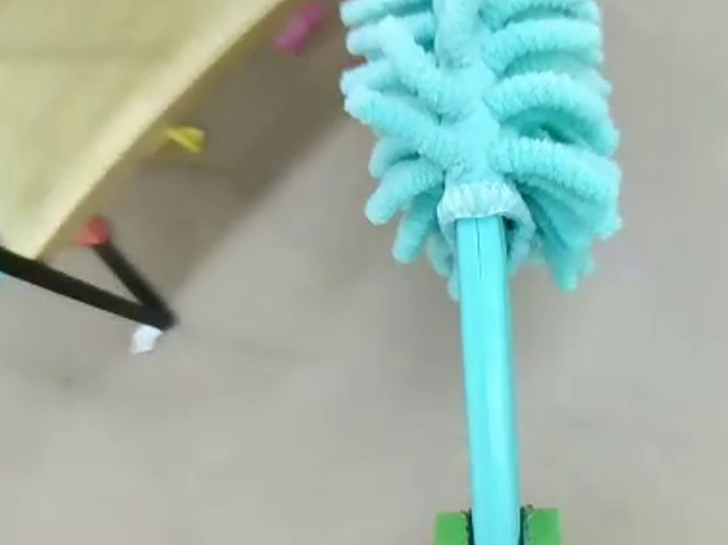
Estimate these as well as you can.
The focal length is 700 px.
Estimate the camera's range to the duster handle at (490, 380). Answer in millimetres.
128

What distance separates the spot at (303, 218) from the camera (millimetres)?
449

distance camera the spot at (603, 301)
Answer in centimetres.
40.2

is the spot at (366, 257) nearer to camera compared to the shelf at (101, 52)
no

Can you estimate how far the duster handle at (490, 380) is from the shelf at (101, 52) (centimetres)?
27.4

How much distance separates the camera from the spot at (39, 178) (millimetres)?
305

